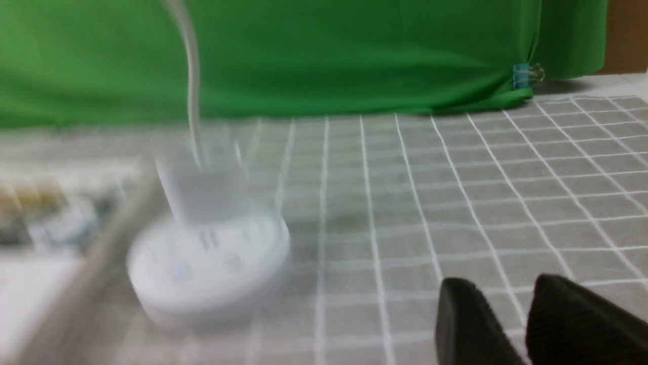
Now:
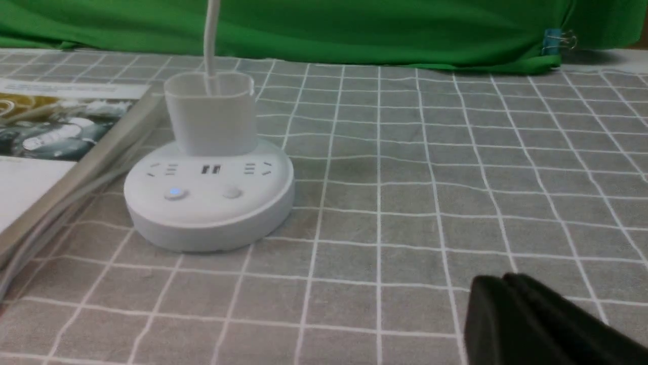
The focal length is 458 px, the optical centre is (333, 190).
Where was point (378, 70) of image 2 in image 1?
[360, 120]
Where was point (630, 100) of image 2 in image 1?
[603, 123]
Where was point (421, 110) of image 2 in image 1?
[405, 155]
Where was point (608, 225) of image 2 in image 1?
[601, 247]
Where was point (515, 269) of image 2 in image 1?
[517, 305]
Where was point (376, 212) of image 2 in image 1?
[375, 263]
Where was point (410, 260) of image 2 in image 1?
[413, 308]
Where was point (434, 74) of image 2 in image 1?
[412, 118]
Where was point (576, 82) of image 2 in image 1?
[550, 111]
